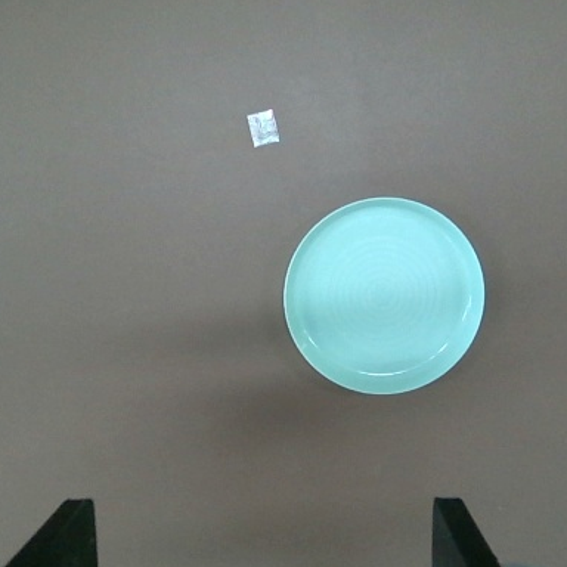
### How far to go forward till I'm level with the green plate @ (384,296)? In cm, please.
38.0 centimeters more.

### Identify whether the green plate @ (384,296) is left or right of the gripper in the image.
Looks like right.

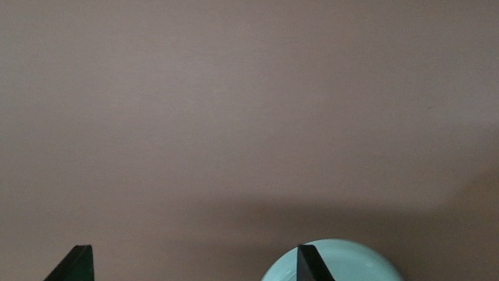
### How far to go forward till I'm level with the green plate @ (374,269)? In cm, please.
20.2 centimeters more.

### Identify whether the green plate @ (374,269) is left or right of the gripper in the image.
Looks like right.

